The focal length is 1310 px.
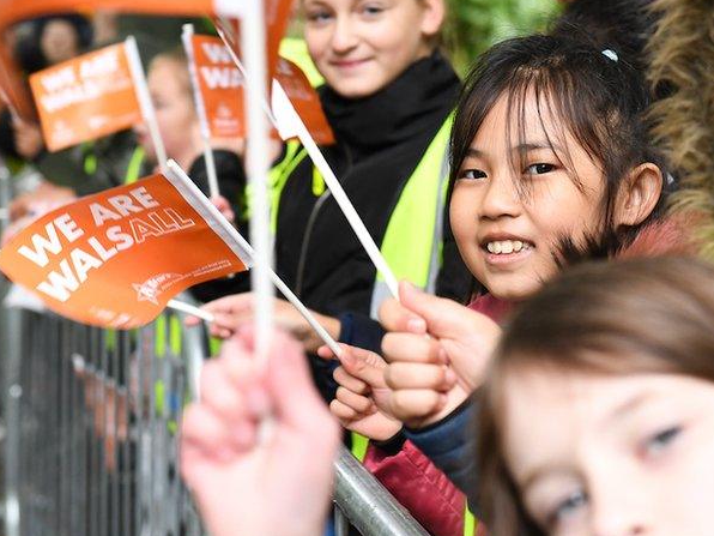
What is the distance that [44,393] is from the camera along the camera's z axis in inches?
166

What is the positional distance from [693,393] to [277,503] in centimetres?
48

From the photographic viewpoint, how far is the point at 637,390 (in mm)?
1401

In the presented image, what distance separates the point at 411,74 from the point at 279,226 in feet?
1.74

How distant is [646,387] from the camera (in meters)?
1.40

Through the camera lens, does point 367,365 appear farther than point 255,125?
Yes

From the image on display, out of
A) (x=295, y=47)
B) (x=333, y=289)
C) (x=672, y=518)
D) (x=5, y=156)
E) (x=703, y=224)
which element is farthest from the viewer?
(x=5, y=156)

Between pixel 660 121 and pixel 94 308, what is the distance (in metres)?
1.01

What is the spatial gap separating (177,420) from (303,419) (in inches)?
84.9

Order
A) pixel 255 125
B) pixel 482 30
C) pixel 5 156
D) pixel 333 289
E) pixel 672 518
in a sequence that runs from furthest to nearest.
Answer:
pixel 482 30 → pixel 5 156 → pixel 333 289 → pixel 672 518 → pixel 255 125

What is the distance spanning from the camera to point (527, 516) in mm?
1574

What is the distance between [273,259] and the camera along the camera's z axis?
11.3ft

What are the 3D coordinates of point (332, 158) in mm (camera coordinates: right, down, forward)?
(-65, -288, 3459)

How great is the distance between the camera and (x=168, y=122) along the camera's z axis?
177 inches

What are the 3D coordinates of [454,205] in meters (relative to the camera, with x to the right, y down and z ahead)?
(0.18, -0.11, 2.39)

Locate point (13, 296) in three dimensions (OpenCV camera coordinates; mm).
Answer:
(-1117, 93, 4298)

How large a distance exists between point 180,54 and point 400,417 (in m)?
3.10

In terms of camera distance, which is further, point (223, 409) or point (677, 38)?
point (677, 38)

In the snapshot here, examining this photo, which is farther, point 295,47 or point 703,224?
point 295,47

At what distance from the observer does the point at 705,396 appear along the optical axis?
140cm

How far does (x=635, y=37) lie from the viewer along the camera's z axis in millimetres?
2705

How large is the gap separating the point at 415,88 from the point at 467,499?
1624 mm

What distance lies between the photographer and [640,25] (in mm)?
2776
